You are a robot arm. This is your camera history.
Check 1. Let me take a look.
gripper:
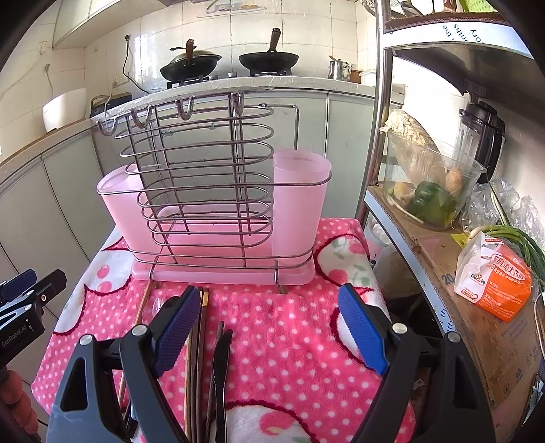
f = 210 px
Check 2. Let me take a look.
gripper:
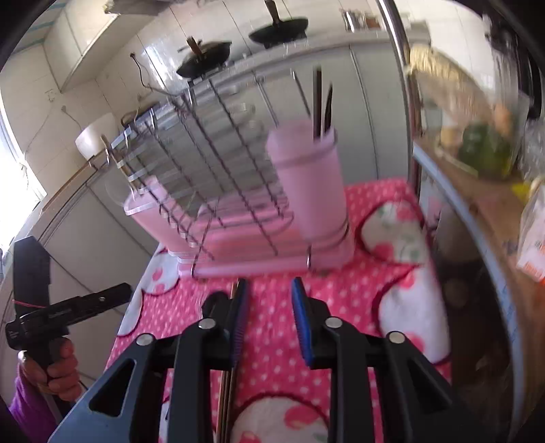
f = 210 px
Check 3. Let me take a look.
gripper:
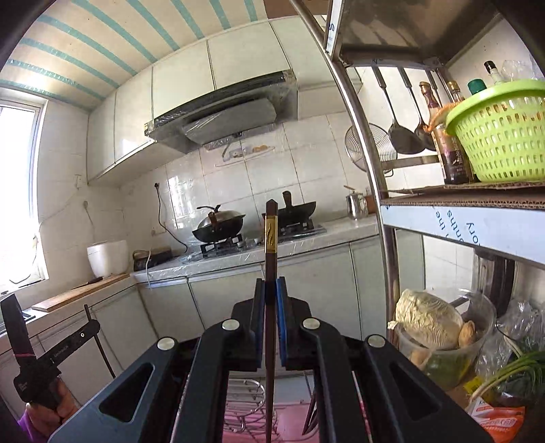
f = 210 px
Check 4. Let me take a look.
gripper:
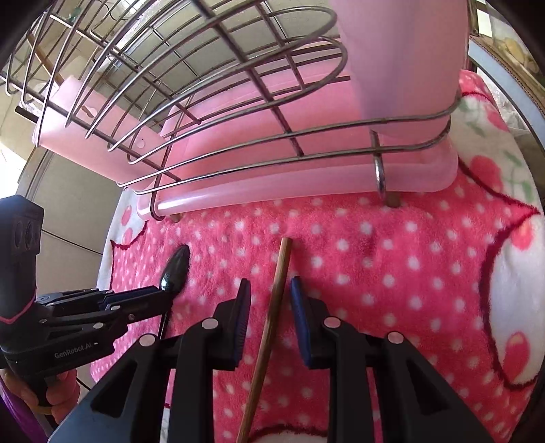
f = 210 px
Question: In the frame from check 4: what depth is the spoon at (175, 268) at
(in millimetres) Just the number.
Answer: 159

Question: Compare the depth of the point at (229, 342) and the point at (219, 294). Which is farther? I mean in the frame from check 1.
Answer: point at (219, 294)

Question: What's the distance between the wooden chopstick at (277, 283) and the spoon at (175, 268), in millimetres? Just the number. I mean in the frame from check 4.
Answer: 90

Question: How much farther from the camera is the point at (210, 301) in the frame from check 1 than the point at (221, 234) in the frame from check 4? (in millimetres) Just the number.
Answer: 102

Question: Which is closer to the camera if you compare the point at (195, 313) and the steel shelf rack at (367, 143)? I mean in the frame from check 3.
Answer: steel shelf rack at (367, 143)

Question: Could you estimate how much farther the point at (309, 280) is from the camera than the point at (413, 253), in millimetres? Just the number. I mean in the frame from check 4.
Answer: 24

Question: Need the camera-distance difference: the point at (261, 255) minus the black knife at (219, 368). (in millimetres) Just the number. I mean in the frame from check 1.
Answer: 83

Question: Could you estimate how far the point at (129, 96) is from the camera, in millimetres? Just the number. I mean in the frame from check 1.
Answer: 882

